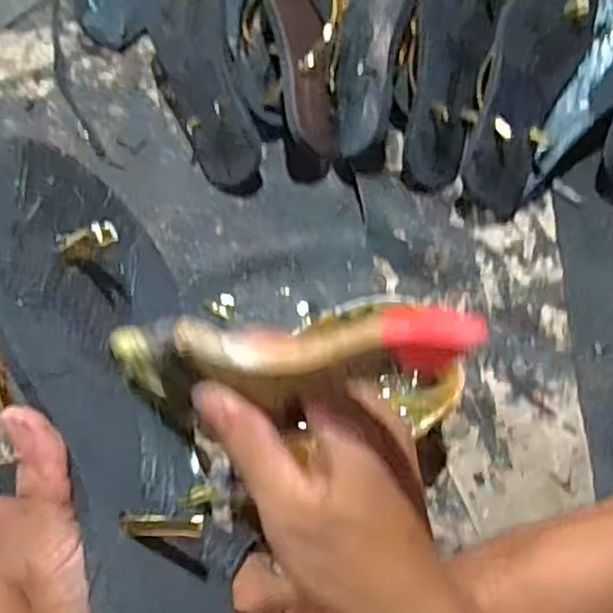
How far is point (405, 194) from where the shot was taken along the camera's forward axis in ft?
2.297

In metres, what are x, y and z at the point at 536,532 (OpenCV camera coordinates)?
(0.166, 0.163, 0.461)

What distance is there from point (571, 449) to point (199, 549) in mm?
428

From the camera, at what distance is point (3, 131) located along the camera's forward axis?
0.740 m

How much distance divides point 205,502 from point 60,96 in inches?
23.35

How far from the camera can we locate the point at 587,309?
0.660m

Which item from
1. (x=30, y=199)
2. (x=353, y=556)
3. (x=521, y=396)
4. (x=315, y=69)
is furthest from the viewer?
(x=315, y=69)

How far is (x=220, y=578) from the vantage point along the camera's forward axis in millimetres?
298

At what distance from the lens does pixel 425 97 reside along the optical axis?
0.678m

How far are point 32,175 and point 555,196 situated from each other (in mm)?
562

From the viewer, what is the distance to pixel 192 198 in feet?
2.349

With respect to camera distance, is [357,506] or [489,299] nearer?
[357,506]

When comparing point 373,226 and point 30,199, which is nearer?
point 30,199

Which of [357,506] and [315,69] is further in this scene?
[315,69]

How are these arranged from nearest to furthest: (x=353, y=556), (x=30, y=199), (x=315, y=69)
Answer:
1. (x=353, y=556)
2. (x=30, y=199)
3. (x=315, y=69)

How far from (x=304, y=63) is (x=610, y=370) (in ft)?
1.405

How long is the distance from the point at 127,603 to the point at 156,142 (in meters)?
0.574

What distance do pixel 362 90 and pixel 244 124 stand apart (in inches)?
4.78

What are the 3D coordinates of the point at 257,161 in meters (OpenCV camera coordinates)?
(-0.049, -0.142, 0.693)

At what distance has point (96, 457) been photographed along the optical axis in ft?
0.902

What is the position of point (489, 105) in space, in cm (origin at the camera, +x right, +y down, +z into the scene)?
(17.3, -18.6, 66.0)

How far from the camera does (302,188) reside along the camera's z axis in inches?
28.60

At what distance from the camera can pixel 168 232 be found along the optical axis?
27.09 inches
